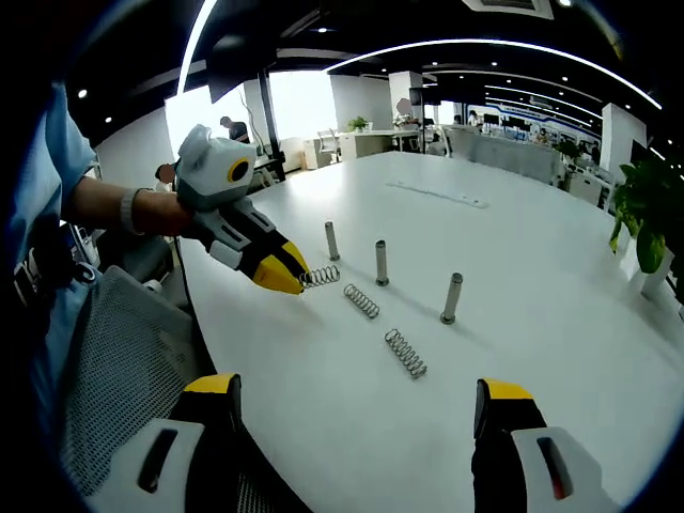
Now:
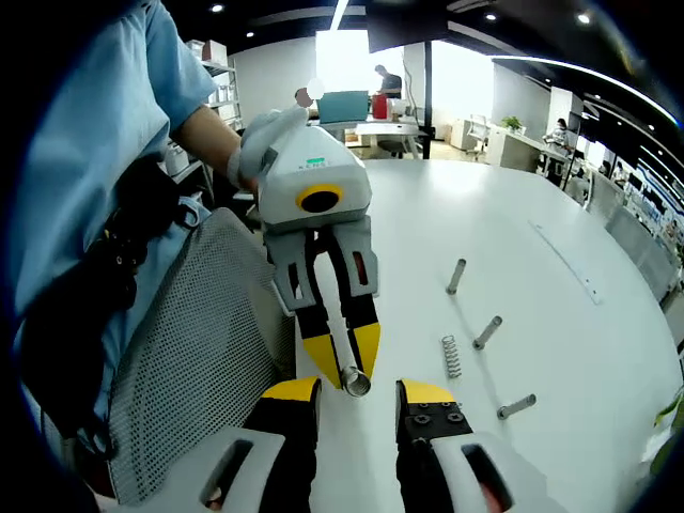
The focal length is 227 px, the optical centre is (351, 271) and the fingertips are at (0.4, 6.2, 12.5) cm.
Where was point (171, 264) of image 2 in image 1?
[79, 314]
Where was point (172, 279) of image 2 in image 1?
[84, 331]
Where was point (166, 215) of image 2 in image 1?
[66, 270]
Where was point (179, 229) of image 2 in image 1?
[79, 284]
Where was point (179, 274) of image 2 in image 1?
[88, 326]
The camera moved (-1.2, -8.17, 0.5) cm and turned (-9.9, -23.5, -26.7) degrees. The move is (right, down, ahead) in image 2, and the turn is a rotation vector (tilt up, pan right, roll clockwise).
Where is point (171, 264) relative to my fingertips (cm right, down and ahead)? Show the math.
Match in image 1: (79, 314)
Lens distortion: too large to triangulate
Estimated depth ≈ 17.8 cm
Right of the camera ≈ -18.3 cm
Down from the camera ≈ -0.7 cm
Offset = (right, down, depth) − fingertips = (-18.3, -0.7, 17.8) − (0.4, 6.2, 12.5) = (-18.7, -6.9, 5.3) cm
Between the fingers? no
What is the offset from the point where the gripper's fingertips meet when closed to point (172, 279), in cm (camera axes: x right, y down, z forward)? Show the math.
Match in image 1: (84, 331)
Lens distortion: too large to triangulate
Estimated depth ≈ 17.5 cm
Right of the camera ≈ -17.8 cm
Down from the camera ≈ 0.8 cm
Offset = (right, down, depth) − fingertips = (-17.8, 0.8, 17.5) − (0.4, 6.2, 12.5) = (-18.2, -5.4, 5.0) cm
Between the fingers? no
